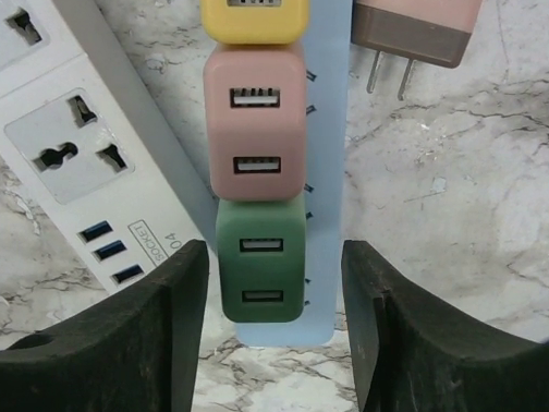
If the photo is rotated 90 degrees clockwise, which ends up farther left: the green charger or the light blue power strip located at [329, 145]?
The green charger.

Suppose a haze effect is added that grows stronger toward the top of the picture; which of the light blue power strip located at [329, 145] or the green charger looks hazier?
The light blue power strip.

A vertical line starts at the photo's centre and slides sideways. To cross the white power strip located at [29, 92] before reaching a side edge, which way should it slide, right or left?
Left.

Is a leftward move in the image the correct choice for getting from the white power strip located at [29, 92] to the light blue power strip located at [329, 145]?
No.

